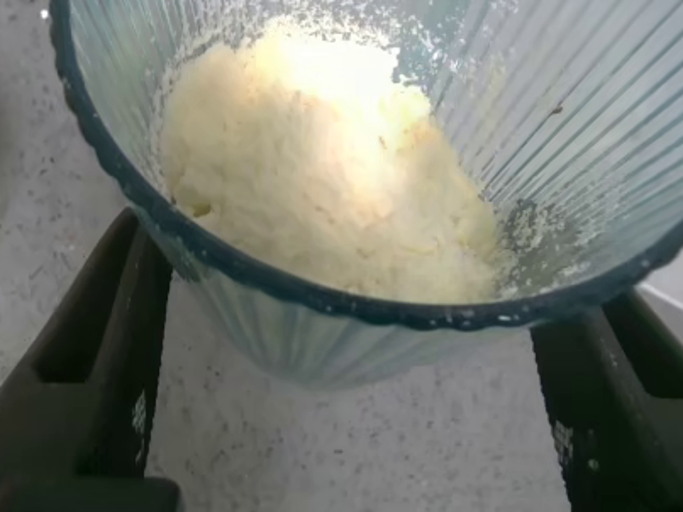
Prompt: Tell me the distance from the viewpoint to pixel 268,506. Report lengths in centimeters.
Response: 27.0 cm.

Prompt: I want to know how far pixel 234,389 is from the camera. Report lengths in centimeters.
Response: 27.5 cm.

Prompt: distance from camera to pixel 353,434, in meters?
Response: 0.309 m.

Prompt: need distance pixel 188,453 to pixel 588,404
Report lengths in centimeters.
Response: 20.8 cm.

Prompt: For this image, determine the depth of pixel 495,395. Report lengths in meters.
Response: 0.382 m.

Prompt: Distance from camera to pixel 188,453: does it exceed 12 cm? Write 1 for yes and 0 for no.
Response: 1

